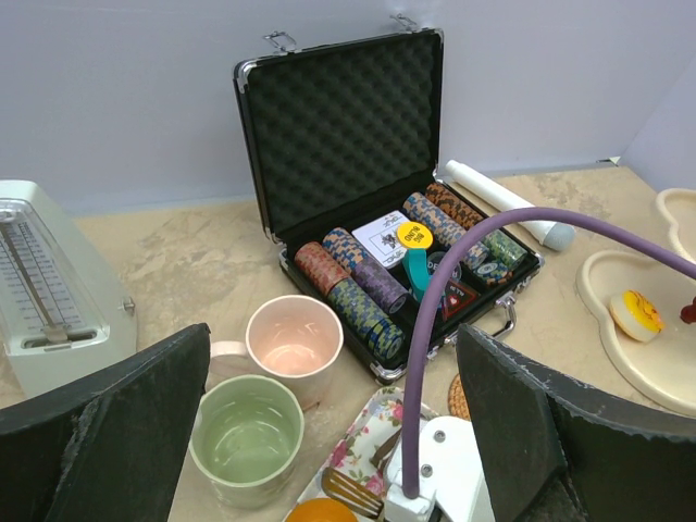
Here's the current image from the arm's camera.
Which direction, right or left, do you sweep the white metronome at <69, 325> to get it farther from the gripper, as the camera sees it? left
If a horizontal line sweeps up the photo from its bottom edge, which would it touch first, the green cup at <247, 434> or the white metronome at <69, 325>? the green cup
Taking image rows numbered from the bottom, is the row of the white metronome at <69, 325> minus the row of the green cup at <247, 434> positive or negative? positive
If this image were projected onto a thin screen and watched from in front of the screen, would the green cup at <247, 434> appear to the left or right of the white metronome at <69, 325>? right
If you cut the picture in two and binned the half without the part of the woven coaster at <455, 397>, which half, right or left, did you bin? left
